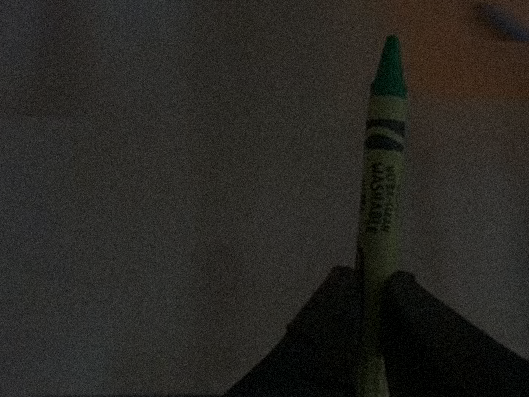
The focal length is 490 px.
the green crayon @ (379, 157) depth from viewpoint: 4.0 in
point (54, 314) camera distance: 8.8 in
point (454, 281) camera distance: 9.7 in
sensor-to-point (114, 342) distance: 8.8 in
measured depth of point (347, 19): 11.0 in
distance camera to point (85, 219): 9.3 in
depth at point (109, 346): 8.8 in
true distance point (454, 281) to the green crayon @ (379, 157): 6.8 in
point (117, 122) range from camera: 9.8 in
